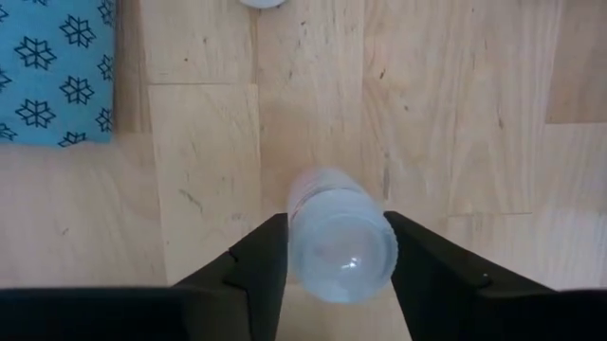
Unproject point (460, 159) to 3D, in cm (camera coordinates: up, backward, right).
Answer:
(0.6, -15.5, 7.9)

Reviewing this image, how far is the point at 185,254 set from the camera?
0.504 ft

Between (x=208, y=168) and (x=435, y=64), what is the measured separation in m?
0.118

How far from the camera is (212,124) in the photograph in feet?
0.466

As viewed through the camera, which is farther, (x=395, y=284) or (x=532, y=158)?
(x=532, y=158)

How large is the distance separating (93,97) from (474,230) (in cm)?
19.2

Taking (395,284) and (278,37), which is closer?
(395,284)

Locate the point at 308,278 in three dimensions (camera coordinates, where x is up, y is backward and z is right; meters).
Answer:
(-0.032, -0.092, 0.001)

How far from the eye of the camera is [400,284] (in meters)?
0.089

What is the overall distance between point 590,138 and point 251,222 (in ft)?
0.589

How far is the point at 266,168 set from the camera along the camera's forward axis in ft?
0.486

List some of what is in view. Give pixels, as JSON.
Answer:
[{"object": "clear vial", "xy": [340, 233]}]

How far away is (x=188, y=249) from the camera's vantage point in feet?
0.503

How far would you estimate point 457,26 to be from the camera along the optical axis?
0.140 meters

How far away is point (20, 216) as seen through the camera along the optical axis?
0.473 feet

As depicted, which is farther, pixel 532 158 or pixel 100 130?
pixel 532 158

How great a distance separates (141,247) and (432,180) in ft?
0.494

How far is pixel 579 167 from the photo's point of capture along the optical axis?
161 millimetres
